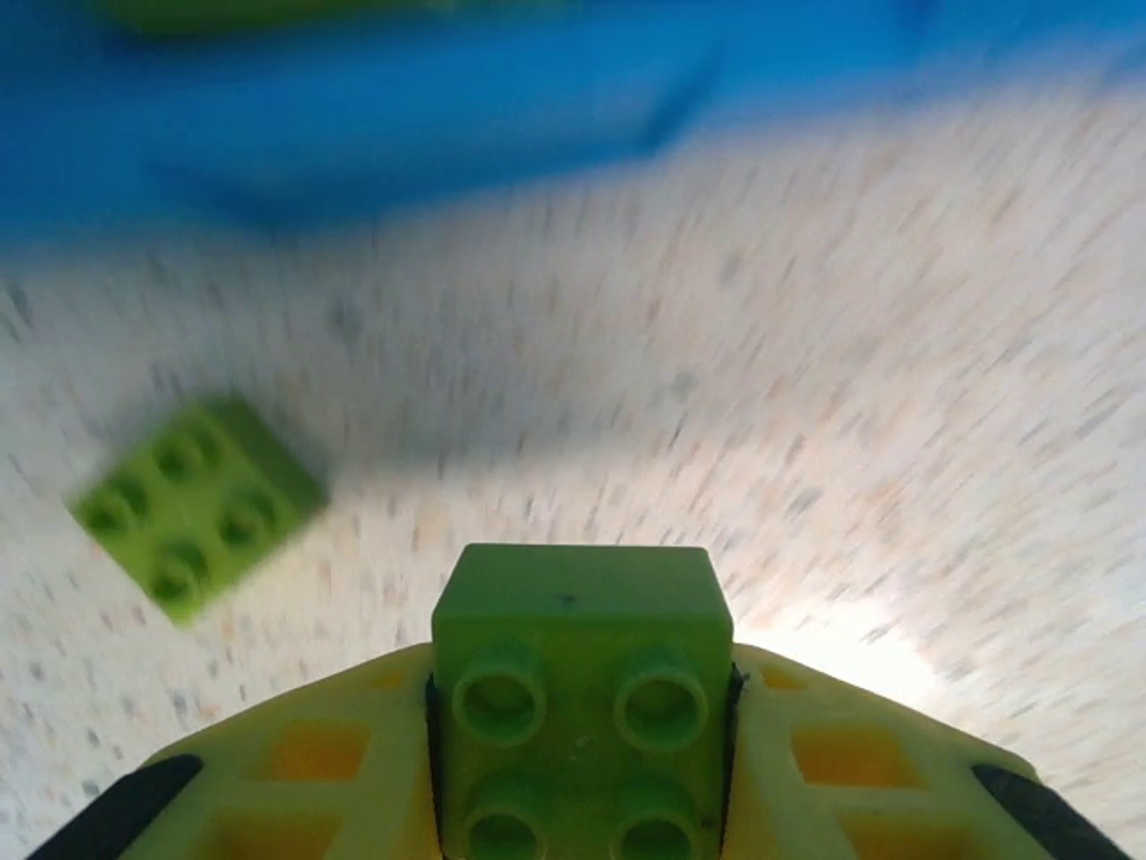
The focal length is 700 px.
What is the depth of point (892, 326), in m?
0.153
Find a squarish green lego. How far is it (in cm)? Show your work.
Location: (582, 688)
Endpoints: (432, 702), (733, 702)
Size in pixels = 733 - 432 = 301 px
Real size: about 3.2 cm
Depth = focal length * real size / size in pixels = 700 * 3.2 / 301 = 7.4 cm
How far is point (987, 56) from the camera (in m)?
0.148
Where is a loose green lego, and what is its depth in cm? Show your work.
Location: (199, 507)
Endpoints: (146, 441), (254, 565)
Size in pixels = sqrt((254 - 146)^2 + (565 - 441)^2) = 164 px
Real size: about 3.0 cm
Depth = focal length * real size / size in pixels = 700 * 3.0 / 164 = 12.8 cm
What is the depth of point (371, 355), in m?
0.145
